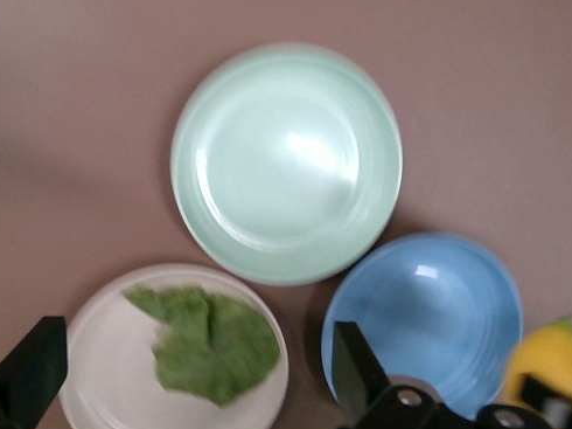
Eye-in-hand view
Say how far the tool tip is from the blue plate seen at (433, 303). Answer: 337mm
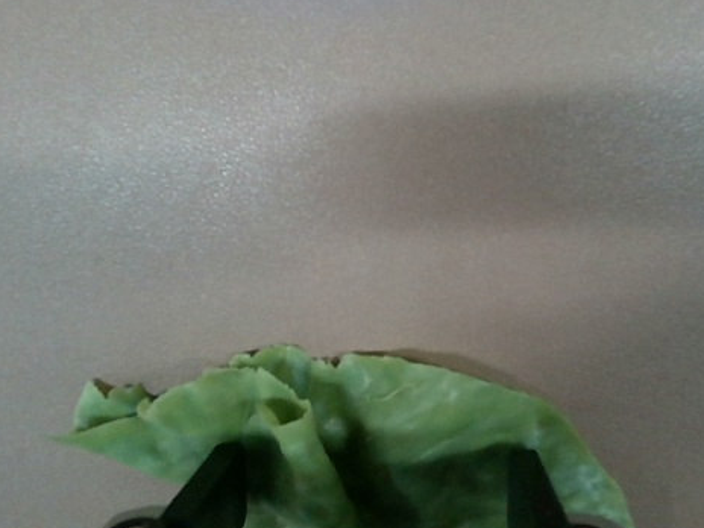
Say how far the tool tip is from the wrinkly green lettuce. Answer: 13mm
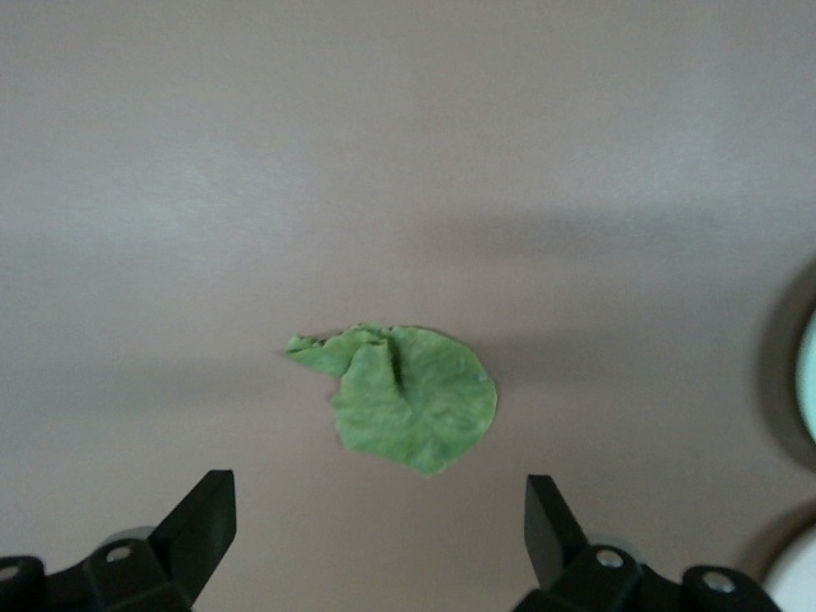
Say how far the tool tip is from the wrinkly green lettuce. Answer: 185mm
